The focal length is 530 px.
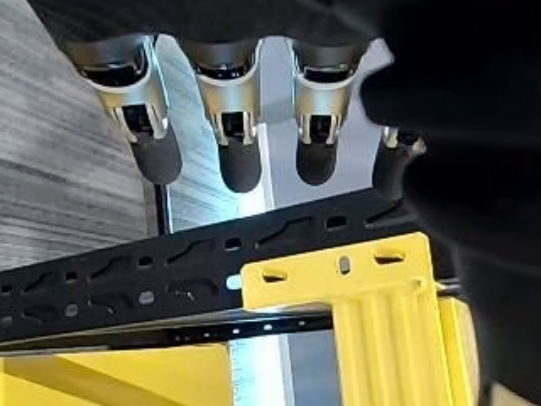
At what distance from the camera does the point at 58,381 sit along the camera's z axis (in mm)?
441

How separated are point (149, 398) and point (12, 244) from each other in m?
0.274

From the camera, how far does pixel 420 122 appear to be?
0.206 feet

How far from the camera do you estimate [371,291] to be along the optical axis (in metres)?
0.203

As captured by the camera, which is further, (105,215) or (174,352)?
(105,215)

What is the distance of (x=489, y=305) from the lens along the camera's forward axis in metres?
0.064

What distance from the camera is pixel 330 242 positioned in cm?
21.5

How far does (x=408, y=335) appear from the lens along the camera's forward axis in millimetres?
195

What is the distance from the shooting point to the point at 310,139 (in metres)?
0.169

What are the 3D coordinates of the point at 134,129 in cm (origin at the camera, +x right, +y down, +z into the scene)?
(-3.7, -1.9, 14.9)

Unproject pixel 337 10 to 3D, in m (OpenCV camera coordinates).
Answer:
(0.009, -0.024, 0.073)

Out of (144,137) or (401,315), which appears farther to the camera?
(401,315)

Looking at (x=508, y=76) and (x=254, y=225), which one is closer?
(x=508, y=76)

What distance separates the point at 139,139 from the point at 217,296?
102 millimetres

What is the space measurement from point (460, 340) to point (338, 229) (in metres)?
0.067

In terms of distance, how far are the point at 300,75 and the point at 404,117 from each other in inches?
3.34

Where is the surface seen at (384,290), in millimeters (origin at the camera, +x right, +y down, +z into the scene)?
(44, 34, 201)

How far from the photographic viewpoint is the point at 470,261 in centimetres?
6.4

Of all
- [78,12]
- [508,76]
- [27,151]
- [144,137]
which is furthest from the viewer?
[27,151]

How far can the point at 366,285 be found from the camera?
20.3 centimetres

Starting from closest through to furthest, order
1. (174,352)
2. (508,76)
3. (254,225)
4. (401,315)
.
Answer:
(508,76), (401,315), (254,225), (174,352)

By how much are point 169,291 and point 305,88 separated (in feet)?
0.439

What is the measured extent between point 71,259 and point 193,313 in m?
0.082
